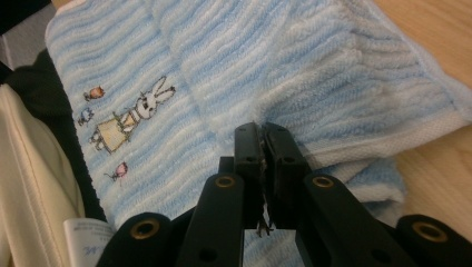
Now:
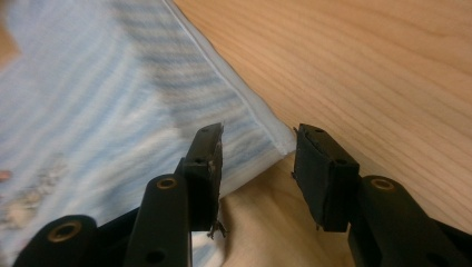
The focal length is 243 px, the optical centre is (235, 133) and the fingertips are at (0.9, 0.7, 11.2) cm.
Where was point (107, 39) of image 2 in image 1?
out of view
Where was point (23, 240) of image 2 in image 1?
[112, 165]
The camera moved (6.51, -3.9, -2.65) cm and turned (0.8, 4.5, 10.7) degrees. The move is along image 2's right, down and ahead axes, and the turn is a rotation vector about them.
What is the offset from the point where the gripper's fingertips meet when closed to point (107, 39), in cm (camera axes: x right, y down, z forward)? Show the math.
In image 1: out of view, so can't triangulate
Estimated depth ≈ 19.9 cm
Right of the camera ≈ -10.6 cm
Down from the camera ≈ -7.8 cm
Offset = (right, down, depth) - fingertips = (-10.6, -7.8, 19.9) - (0.9, 0.7, 11.2) = (-11.5, -8.5, 8.7) cm
If I closed now, would that point be between the fingertips? no
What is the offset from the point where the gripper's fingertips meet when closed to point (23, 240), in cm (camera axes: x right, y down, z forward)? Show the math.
In image 1: (112, 165)
Lens distortion: small
Corrected for the turn = (112, 165) rotated by (-0.8, -4.5, -10.7) degrees = (96, 195)
Shift in x = 96 - 23 = 73 px
Pixels from centre = 96 - 235 = -139 px
Depth = (focal length × move right - pixels from centre × move ahead) / shift = (243 × 6.51 - (-139) × (-2.65)) / 73 = (1581.93 - 368.35) / 73 = 1213.58 / 73 = 16.6 cm
Right of the camera = (x - centre x) × depth / focal length = (23 - 235) × 16.6 / 243 = -14.5 cm
Down from the camera = (y - centre y) × depth / focal length = (240 - 133) × 16.6 / 243 = 7.3 cm
Offset = (right, down, depth) - fingertips = (-14.5, 7.3, 16.6) - (0.9, 0.7, 11.2) = (-15.4, 6.6, 5.4) cm
If I closed now, would that point be between the fingertips? no
